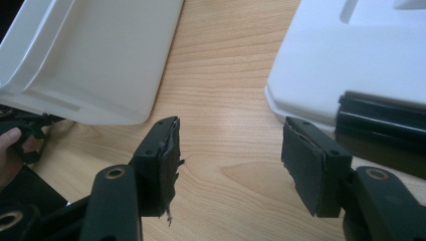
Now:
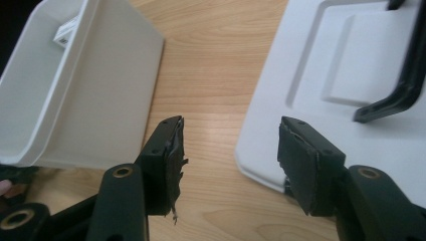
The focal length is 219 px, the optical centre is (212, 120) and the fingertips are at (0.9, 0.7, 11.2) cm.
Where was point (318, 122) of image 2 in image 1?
[387, 34]
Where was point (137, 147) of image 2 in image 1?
[152, 94]
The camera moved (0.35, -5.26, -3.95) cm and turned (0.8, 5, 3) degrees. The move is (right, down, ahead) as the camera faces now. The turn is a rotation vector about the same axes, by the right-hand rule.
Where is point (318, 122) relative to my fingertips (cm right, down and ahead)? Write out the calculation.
Match in image 1: (387, 34)
Lens distortion: small
Without the rotation = (387, 34) rotated by (-0.8, -5, -3) degrees = (353, 35)
Disparity in y = 35 − 122 = -87 px
Pixels from centre = 35 − 120 = -85 px
Depth = (focal length × move down − pixels from centre × move ahead) ÷ disparity = (219 × (-5.26) − (-85) × (-3.95)) ÷ (-87) = (-1151.94 − 335.75) ÷ (-87) = -1487.69 ÷ (-87) = 17.1 cm
Right of the camera = (x − centre x) × depth ÷ focal length = (318 − 212) × 17.1 ÷ 219 = 8.3 cm
Down from the camera = (y − centre y) × depth ÷ focal length = (122 − 120) × 17.1 ÷ 219 = 0.2 cm
Offset = (right, down, depth) − fingertips = (8.3, 0.2, 17.1) − (0.9, 0.7, 11.2) = (7.4, -0.5, 5.9) cm
Between the fingers? no
